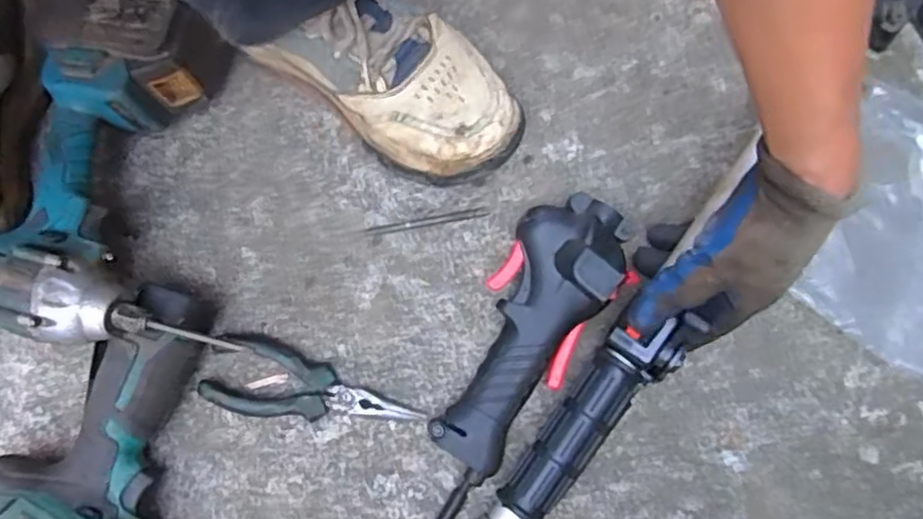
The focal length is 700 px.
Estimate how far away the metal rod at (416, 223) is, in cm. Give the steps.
Edge pixels: (359, 232), (489, 211)
Real size ≈ 10.2 cm
Size in pixels = sqrt((489 - 359)^2 + (232 - 211)^2) = 132 px
Depth = focal length * real size / size in pixels = 700 * 10.2 / 132 = 54.1 cm
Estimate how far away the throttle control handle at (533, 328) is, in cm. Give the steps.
Edge pixels: (603, 201), (440, 447)
Real size ≈ 21.0 cm
Size in pixels = sqrt((603 - 440)^2 + (447 - 201)^2) = 295 px
Depth = focal length * real size / size in pixels = 700 * 21.0 / 295 = 49.8 cm
